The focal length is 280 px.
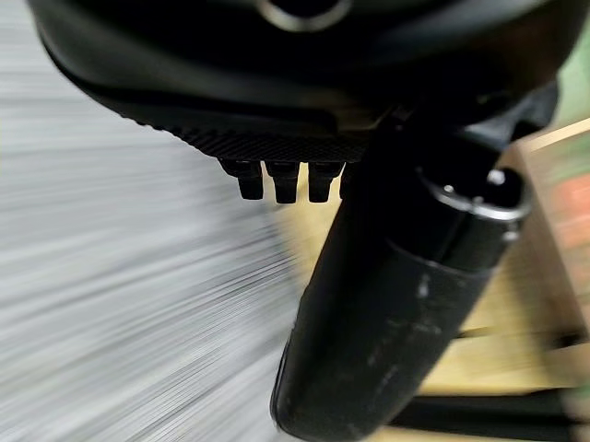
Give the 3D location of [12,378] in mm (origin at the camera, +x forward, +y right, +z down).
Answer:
(448, -487, 240)

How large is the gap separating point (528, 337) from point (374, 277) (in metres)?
0.571

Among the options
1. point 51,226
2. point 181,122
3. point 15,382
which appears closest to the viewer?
point 181,122

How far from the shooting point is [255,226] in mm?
739

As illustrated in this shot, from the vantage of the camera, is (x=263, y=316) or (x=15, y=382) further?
(x=263, y=316)

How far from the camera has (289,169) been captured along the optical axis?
13.2 cm

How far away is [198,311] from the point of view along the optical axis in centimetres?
61.1

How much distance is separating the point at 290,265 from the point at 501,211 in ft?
2.323

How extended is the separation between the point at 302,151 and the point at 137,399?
0.627 m

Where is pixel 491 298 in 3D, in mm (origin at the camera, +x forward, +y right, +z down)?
(512, 334, 121)

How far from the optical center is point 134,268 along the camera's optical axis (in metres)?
0.585

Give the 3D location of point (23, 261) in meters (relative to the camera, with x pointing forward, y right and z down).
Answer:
(0.511, -0.525, 0.053)

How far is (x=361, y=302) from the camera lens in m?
0.064

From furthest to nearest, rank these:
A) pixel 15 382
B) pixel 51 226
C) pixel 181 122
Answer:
pixel 51 226, pixel 15 382, pixel 181 122

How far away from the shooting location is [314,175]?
0.135m

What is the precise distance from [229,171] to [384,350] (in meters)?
0.100

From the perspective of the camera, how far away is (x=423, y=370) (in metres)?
0.070

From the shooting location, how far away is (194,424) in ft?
1.773

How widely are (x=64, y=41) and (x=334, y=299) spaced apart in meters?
0.069

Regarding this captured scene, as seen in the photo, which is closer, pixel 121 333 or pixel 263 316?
pixel 121 333

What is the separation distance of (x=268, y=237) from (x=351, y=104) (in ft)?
2.311

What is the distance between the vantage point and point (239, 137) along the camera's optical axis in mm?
75
